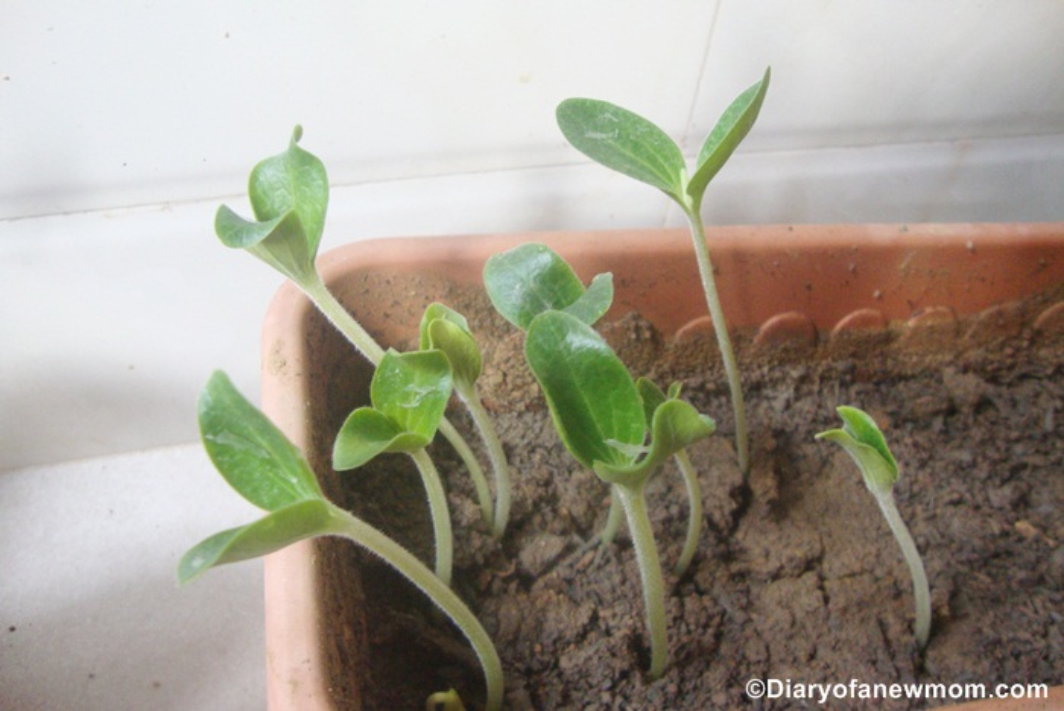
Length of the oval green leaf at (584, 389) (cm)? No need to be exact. 4 cm
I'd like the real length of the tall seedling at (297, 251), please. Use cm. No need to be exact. 10 cm
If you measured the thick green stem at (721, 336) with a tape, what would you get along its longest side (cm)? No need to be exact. 7 cm
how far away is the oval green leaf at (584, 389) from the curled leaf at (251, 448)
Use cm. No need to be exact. 7 cm
